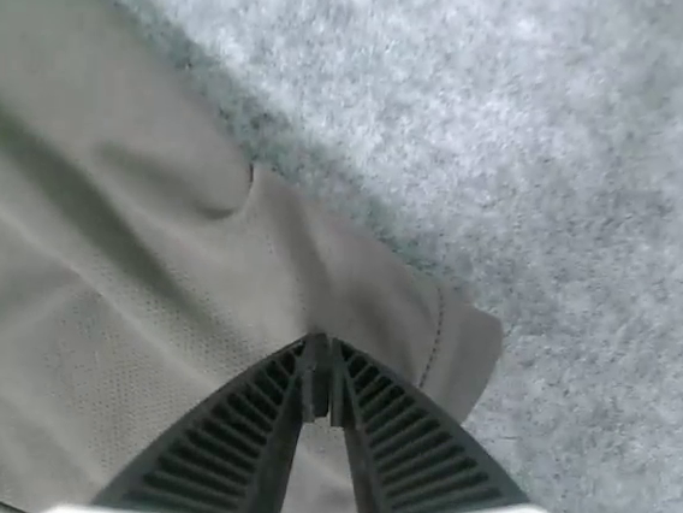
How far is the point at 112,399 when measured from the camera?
15.4 centimetres

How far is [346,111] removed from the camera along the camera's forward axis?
0.487 ft

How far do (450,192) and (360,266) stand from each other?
0.04 m

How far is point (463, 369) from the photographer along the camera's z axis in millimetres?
157

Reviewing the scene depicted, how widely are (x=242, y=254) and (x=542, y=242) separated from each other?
8.8cm

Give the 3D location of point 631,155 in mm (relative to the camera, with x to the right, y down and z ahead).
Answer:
(85, -29, 156)

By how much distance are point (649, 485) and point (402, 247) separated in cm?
12.3

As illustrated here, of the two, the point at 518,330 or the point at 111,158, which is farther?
the point at 518,330

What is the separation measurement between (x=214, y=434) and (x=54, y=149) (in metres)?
0.09

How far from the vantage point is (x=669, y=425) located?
17.7 centimetres

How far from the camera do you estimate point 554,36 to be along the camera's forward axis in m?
0.15

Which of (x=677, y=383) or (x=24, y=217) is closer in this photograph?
(x=24, y=217)

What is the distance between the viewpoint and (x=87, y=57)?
0.441 feet

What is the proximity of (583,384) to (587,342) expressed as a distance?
1.4cm

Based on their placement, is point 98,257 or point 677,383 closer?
point 98,257

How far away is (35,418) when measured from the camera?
6.11 inches

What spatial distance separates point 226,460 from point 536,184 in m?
0.11

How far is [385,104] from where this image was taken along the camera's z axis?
149mm

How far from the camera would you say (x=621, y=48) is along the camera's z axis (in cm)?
14.9

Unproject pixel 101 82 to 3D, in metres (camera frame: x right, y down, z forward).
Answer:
(-0.058, -0.042, 0.136)

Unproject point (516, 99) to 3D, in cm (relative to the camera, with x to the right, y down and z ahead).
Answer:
(4.9, -4.4, 15.0)
